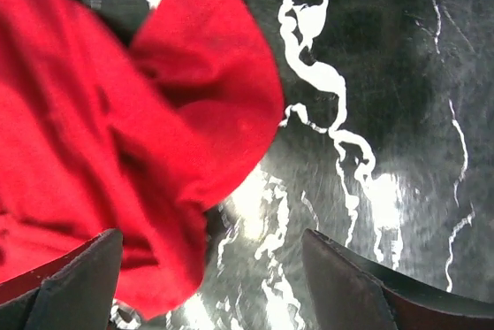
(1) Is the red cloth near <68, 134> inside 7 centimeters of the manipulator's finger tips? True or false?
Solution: false
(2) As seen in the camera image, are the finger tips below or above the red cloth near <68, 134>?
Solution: below
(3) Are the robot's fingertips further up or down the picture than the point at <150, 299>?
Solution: up
